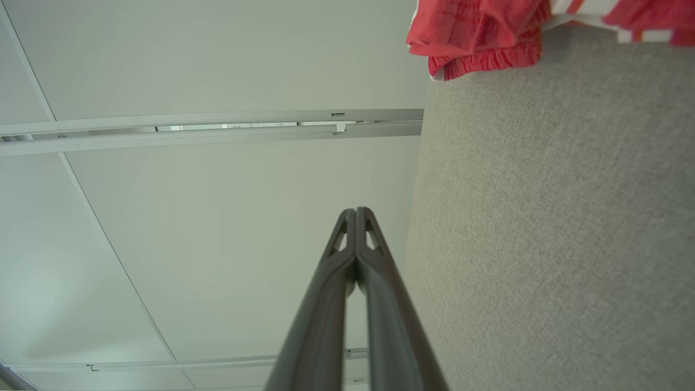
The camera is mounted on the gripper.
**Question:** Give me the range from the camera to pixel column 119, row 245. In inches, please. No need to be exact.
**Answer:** 29 inches

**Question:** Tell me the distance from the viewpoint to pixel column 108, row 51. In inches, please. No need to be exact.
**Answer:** 24 inches

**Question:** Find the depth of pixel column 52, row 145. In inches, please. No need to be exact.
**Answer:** 25 inches

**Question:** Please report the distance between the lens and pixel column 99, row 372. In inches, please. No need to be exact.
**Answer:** 40 inches

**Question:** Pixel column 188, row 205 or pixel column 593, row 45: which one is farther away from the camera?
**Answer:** Pixel column 188, row 205

